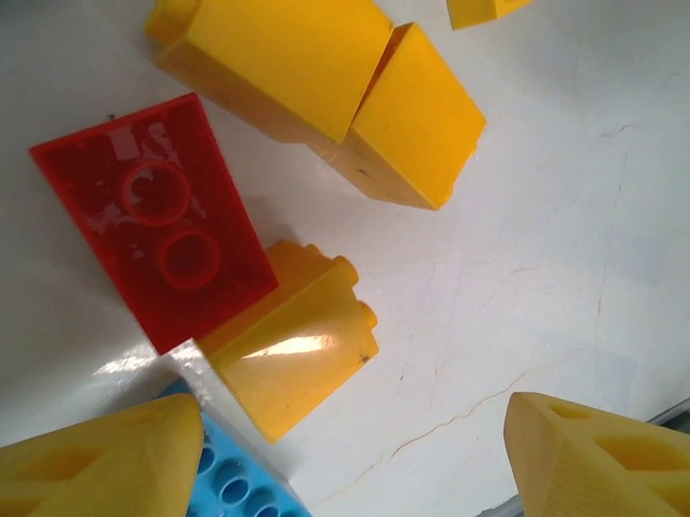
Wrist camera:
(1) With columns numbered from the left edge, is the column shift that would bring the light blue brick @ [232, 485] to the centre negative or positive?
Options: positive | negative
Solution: positive
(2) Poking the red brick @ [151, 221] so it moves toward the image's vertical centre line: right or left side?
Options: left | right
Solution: left
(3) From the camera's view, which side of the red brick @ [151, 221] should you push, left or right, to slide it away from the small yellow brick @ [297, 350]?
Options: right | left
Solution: right
